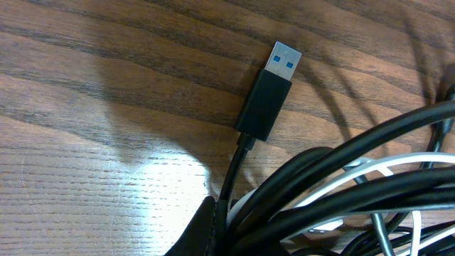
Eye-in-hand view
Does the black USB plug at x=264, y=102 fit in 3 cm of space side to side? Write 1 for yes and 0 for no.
1

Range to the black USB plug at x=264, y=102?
100 mm

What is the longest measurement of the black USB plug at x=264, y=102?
41 mm

